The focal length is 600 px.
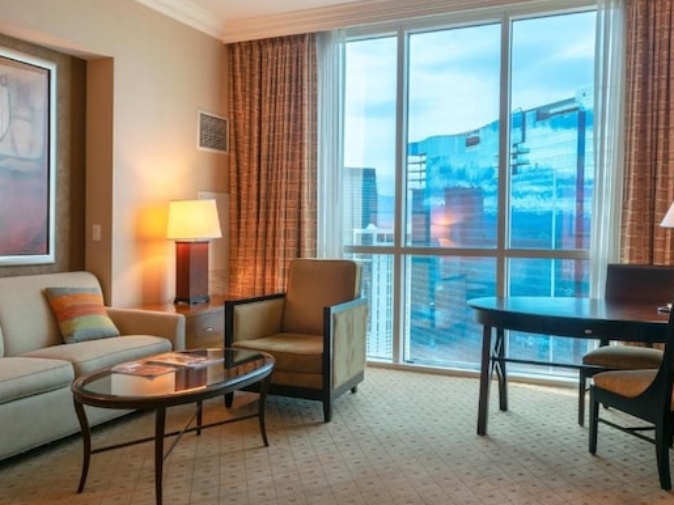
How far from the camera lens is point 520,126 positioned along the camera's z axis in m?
4.66

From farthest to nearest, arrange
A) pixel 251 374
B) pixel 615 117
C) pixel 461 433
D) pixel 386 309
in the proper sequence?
pixel 386 309 → pixel 615 117 → pixel 461 433 → pixel 251 374

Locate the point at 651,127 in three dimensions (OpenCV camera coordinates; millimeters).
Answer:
(2138, -852, 4127)

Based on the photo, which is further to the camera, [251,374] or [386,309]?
[386,309]

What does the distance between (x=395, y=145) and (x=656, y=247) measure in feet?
6.87

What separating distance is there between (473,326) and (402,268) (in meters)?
0.74

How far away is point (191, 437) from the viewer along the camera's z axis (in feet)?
10.9

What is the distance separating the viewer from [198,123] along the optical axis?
16.7 feet

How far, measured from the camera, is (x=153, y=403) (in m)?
2.41

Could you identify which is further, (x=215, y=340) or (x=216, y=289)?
(x=216, y=289)

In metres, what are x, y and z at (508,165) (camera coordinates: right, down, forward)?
(1.33, -0.68, 4.67)

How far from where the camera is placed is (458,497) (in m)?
2.63

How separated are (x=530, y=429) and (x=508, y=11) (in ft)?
10.1

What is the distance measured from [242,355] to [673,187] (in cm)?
303

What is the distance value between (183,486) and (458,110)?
3.52 meters

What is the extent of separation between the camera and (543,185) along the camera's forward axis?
4577 mm

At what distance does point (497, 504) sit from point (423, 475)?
39cm

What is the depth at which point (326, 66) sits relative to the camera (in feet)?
16.8

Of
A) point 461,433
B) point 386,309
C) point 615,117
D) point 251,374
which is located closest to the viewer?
point 251,374

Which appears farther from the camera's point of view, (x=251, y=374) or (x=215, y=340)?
(x=215, y=340)

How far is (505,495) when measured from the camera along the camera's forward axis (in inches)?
105

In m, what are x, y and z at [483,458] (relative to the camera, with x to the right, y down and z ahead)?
(0.74, 1.05, 3.08)

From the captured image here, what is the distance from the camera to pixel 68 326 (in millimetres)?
3656
